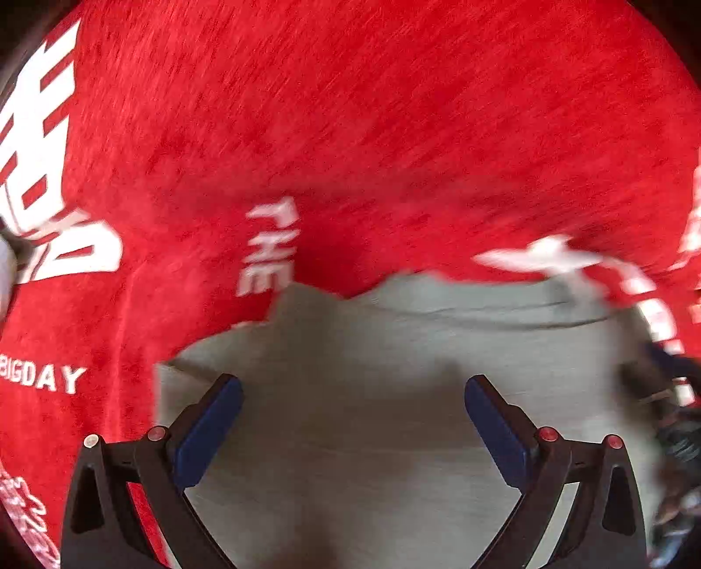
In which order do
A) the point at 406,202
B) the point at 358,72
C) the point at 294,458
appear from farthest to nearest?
the point at 406,202, the point at 294,458, the point at 358,72

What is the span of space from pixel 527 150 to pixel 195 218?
0.23 meters

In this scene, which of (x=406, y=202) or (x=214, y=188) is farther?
(x=406, y=202)

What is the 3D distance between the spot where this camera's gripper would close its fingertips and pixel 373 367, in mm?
17

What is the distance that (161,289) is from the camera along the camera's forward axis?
190mm

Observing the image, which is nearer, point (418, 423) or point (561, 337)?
point (418, 423)

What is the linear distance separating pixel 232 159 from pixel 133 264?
19.0 centimetres

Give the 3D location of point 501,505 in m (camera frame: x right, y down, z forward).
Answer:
(0.084, 0.118, 0.102)

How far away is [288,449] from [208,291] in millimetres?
129

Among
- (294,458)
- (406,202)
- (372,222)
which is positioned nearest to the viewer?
(294,458)

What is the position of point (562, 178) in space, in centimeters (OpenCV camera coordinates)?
(13.6, -7.8, 12.3)

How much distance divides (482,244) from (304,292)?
14.9 cm

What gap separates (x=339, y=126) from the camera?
0.374 ft

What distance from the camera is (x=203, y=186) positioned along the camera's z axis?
0.14 m

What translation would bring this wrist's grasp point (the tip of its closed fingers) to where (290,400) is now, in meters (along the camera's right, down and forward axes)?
(-0.033, 0.018, 0.000)

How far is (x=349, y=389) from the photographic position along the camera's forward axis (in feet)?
0.45

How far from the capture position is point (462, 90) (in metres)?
0.10

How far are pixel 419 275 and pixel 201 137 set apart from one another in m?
0.17

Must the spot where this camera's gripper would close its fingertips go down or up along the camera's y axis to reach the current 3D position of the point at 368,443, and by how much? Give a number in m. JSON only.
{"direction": "down", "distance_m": 0.038}

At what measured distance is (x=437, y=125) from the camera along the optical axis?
11.3 centimetres

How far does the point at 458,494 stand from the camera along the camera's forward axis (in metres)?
0.11

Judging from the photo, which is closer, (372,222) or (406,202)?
(406,202)

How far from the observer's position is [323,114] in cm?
10.9

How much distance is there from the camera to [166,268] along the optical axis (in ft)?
0.67

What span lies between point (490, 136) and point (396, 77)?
0.195ft

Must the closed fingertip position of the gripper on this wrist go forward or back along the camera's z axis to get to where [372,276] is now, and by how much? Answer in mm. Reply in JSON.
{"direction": "forward", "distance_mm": 59}

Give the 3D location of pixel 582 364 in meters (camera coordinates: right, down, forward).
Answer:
(0.176, 0.050, 0.148)
